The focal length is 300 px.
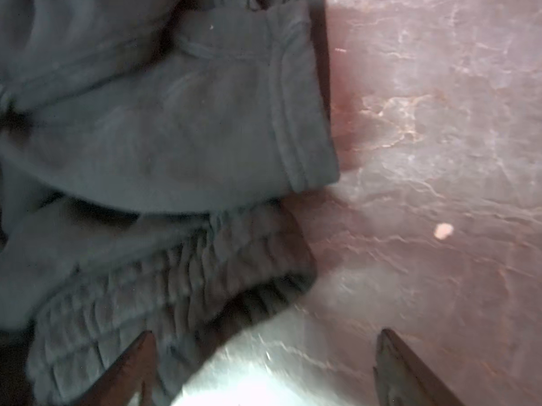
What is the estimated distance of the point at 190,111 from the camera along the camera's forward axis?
0.120 metres

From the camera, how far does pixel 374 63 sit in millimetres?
153

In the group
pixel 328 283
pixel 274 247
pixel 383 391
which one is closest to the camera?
pixel 383 391

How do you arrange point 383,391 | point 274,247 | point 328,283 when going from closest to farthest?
point 383,391, point 274,247, point 328,283

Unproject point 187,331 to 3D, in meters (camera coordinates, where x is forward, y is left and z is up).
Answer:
(0.117, 0.032, -0.045)

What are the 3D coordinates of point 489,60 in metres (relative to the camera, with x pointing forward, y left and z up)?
(0.139, -0.102, 0.063)

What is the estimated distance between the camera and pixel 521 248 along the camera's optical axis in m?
0.124

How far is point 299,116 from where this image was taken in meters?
0.116

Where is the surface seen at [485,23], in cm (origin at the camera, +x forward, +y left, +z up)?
(14.3, -10.3, 8.1)

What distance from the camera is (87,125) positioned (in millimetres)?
124

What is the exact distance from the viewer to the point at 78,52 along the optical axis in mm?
115

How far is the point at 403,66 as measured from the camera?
0.149m

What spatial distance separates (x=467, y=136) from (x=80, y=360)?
0.184 meters

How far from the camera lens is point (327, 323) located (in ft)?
0.449

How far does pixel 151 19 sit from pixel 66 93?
4.7cm

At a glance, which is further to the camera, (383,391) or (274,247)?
(274,247)

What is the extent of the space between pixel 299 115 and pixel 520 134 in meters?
0.097

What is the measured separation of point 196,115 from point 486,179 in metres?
0.125

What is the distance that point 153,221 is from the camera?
0.414ft

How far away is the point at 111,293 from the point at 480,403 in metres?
0.146

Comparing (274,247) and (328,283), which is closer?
(274,247)

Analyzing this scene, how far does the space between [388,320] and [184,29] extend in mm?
151
